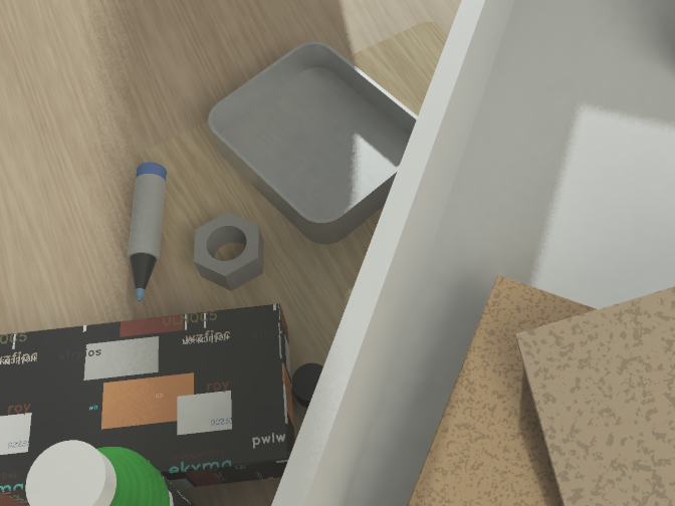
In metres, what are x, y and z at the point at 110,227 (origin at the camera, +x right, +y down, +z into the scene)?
(-0.145, -0.016, 0.533)

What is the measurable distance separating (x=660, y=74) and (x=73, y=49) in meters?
0.415

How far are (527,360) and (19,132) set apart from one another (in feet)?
1.255

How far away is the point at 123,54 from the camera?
0.603 metres

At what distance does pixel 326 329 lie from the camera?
0.488 m

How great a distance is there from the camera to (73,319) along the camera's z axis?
0.504m

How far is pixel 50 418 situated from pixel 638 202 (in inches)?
14.35

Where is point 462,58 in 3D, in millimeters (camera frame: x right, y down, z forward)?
(64, -100, 424)

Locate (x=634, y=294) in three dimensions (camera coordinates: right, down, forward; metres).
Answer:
(0.174, 0.024, 0.480)

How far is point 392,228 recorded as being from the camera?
379 millimetres

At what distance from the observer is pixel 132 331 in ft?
1.503

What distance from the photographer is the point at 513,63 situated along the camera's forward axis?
569 mm

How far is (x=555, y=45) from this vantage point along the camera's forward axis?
0.574 m

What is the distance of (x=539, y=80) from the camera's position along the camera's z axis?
561 millimetres

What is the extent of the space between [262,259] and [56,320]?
0.129 metres

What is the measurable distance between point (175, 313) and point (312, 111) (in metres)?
0.167

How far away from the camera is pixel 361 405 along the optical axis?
397 mm
